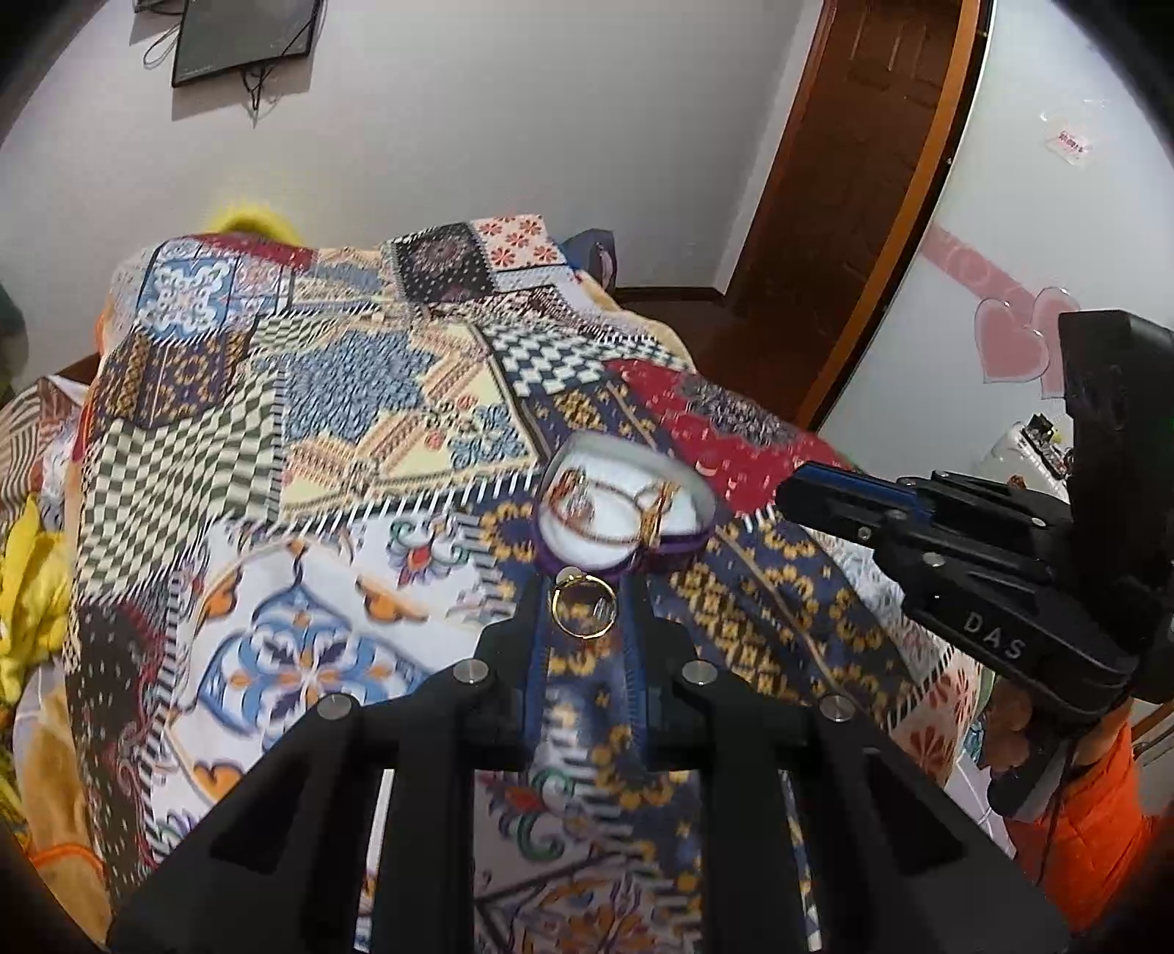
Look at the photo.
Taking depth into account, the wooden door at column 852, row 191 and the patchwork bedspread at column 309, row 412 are 1956 millimeters apart.
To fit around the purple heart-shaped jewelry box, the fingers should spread 91 millimeters.
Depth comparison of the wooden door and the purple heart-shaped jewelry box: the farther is the wooden door.
